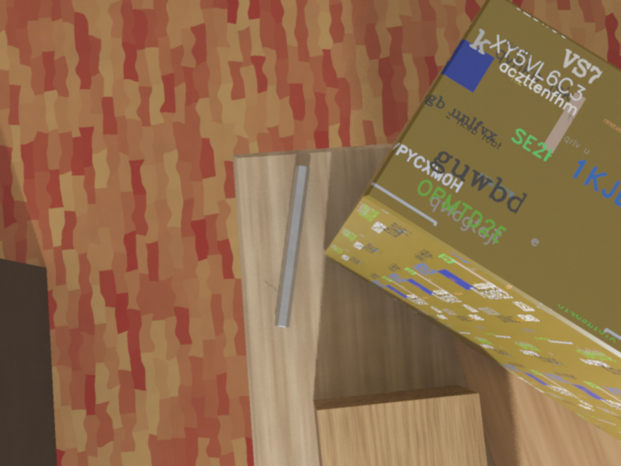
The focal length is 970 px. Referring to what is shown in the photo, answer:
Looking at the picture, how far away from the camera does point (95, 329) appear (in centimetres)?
119.7

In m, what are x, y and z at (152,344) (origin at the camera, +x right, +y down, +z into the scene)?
(-0.196, 0.138, 1.197)

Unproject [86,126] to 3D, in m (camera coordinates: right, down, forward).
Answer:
(-0.282, -0.135, 1.218)

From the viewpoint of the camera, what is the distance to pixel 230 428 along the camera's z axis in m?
1.192

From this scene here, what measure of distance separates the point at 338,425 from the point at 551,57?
19.2 cm

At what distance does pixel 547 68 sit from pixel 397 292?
0.564 feet

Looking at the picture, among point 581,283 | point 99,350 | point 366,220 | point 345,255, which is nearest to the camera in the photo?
point 581,283

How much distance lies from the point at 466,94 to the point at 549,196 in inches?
1.13

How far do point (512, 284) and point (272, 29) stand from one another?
1.067m

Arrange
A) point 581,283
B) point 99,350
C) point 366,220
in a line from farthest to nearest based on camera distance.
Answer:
1. point 99,350
2. point 366,220
3. point 581,283

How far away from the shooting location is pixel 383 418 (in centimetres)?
36.5

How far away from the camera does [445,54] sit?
1.240 m

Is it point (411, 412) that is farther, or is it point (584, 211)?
point (411, 412)

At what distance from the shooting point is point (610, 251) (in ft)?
0.686

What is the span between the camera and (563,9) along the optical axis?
1.249 metres

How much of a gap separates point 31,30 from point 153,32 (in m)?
0.154

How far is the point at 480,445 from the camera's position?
1.197ft

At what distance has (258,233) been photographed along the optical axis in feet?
1.358

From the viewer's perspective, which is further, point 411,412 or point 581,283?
point 411,412

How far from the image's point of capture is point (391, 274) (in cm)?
32.4

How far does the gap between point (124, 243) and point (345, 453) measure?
88.2cm

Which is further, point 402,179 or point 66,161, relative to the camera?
point 66,161

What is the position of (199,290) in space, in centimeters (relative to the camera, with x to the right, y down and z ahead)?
(-13.9, 7.1, 120.5)
